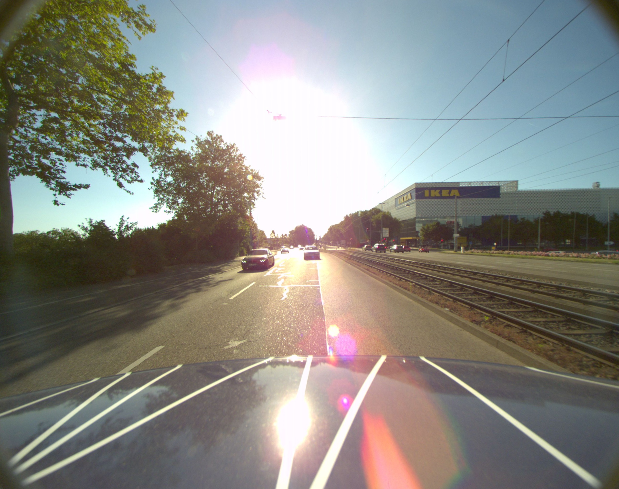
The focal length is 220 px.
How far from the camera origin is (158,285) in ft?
33.3

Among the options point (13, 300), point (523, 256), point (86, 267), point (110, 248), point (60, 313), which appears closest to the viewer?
point (60, 313)

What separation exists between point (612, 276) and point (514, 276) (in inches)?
189

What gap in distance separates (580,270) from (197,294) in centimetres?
2128

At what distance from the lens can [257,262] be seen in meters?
14.8

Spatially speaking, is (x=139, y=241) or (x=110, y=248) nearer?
(x=110, y=248)

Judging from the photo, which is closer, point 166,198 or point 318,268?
point 318,268

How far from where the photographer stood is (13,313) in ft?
19.8

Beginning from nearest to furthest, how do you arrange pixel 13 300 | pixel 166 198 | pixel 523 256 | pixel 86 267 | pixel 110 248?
pixel 13 300 < pixel 86 267 < pixel 110 248 < pixel 166 198 < pixel 523 256

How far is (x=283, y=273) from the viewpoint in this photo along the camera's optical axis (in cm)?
1295

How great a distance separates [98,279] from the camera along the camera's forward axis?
9.78 m

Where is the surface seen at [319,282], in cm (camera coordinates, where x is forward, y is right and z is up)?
(936, 39, -155)

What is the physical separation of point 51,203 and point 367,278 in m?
16.3

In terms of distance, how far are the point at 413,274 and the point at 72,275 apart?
15.9 meters

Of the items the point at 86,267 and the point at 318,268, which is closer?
the point at 86,267

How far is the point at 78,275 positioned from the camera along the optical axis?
9292 mm

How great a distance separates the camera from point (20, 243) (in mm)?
74943

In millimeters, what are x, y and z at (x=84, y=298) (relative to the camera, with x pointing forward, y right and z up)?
(7676, -7982, -1802)

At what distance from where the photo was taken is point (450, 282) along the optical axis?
9734mm

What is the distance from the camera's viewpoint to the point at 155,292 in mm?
8672

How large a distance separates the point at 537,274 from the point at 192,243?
1181 inches

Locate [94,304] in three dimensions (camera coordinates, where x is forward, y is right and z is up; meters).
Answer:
(6.90, -6.87, -1.83)

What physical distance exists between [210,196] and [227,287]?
51.7 ft
